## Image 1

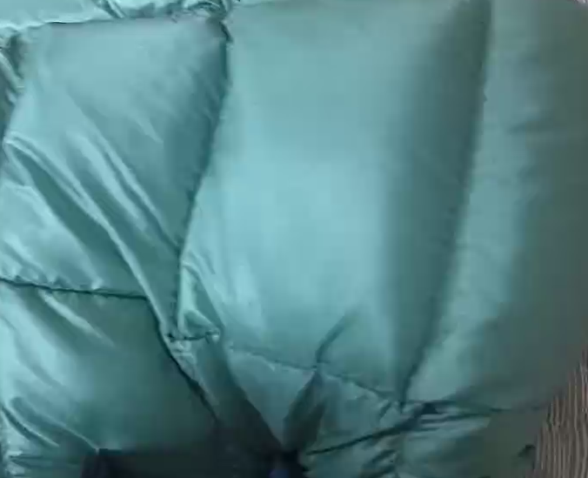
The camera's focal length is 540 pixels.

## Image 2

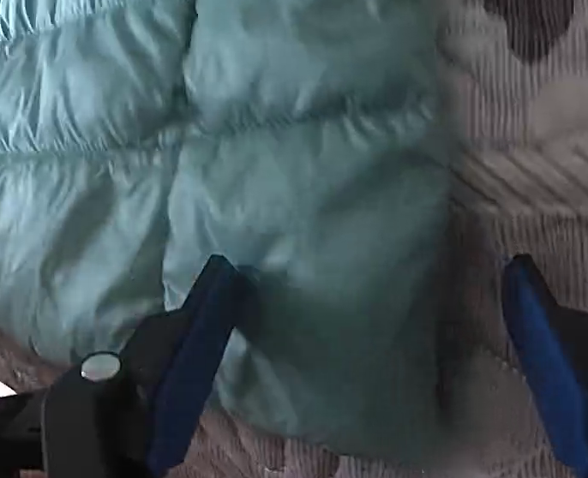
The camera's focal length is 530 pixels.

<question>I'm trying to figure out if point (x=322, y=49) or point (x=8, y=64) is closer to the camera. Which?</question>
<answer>point (x=322, y=49)</answer>
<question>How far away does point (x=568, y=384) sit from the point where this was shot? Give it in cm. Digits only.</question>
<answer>7.7</answer>
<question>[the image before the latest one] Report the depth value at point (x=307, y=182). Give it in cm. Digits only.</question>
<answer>9.2</answer>
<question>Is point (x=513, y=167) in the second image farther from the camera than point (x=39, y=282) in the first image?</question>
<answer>Yes.</answer>
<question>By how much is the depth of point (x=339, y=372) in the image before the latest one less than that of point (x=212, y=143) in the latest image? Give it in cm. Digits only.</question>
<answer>5.6</answer>
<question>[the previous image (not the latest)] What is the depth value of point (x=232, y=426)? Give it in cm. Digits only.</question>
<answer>10.0</answer>
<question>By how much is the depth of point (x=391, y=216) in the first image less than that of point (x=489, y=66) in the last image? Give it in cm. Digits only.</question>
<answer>3.6</answer>
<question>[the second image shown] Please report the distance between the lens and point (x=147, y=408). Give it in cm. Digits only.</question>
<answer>8.1</answer>
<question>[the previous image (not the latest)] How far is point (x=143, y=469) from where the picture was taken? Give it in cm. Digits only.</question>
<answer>9.9</answer>
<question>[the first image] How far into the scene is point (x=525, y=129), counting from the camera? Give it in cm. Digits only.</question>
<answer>8.4</answer>
